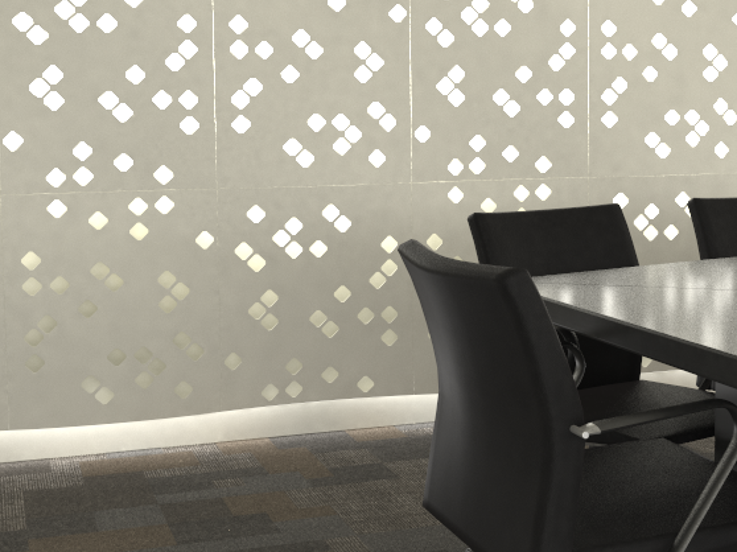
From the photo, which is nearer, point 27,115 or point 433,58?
point 27,115

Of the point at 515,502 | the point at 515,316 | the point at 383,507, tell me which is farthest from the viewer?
the point at 383,507

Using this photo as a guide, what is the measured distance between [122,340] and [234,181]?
1.80 ft

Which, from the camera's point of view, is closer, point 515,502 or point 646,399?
point 515,502

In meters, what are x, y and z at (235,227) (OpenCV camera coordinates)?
(-0.38, -0.14, 3.37)

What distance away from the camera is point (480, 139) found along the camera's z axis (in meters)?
3.65

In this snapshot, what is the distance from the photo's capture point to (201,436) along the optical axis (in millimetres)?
3486

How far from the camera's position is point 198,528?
2.77 m

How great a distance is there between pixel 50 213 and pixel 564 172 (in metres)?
1.58

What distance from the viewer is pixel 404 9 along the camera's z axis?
3459mm

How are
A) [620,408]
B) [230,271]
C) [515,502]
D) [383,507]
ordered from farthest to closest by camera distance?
[230,271], [383,507], [620,408], [515,502]

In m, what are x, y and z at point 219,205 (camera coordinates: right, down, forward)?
(-0.43, -0.20, 3.36)

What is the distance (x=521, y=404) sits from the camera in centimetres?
160

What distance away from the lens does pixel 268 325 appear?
3.51 m

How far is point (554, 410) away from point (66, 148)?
2055 mm

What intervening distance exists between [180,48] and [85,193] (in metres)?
0.50

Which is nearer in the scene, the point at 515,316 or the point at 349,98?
the point at 515,316

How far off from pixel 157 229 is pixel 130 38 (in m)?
0.54

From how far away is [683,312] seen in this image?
176 cm

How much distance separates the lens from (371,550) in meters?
2.62

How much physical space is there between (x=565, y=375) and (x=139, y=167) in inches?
79.2

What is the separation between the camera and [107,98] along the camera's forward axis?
10.8 ft

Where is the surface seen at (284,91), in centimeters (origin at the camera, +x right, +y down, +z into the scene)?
(-24, -53, 337)
